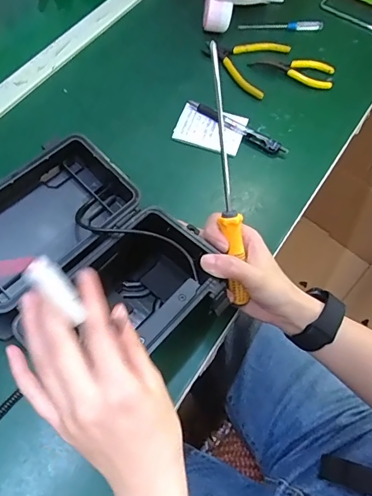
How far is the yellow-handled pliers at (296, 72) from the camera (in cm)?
59.6
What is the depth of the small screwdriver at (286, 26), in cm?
64.3
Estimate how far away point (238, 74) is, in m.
0.595
